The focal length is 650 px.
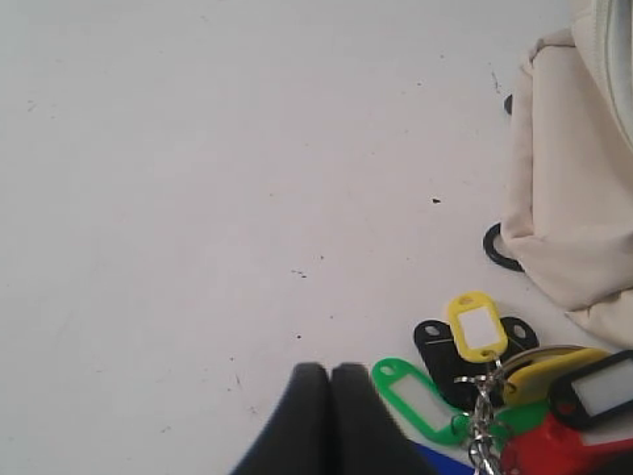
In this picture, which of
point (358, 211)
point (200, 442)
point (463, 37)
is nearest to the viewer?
point (200, 442)

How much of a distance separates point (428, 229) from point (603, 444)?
136 millimetres

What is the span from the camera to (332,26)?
1.710 ft

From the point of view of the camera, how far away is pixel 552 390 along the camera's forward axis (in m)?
0.25

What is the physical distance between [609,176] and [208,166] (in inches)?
8.61

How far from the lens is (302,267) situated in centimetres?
32.1

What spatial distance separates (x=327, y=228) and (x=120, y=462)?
15.4cm

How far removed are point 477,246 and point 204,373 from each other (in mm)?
150

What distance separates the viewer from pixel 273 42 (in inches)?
19.91

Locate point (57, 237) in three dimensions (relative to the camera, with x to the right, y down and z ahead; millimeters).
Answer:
(-136, 0, 343)

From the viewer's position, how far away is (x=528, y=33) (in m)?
0.50

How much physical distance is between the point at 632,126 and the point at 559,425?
0.380 feet

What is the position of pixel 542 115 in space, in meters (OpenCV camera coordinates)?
(0.123, -0.066, 0.352)

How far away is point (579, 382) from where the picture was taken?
0.25m

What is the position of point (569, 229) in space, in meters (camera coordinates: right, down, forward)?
(0.110, -0.003, 0.283)

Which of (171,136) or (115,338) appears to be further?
(171,136)

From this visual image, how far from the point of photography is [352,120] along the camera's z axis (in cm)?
42.1

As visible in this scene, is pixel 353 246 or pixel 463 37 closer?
pixel 353 246

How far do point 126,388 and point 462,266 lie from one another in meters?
0.17

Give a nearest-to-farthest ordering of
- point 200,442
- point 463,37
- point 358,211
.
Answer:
point 200,442
point 358,211
point 463,37

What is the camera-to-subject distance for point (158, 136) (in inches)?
16.26

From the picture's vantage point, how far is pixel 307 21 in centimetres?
53.1

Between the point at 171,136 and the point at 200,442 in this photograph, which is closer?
the point at 200,442
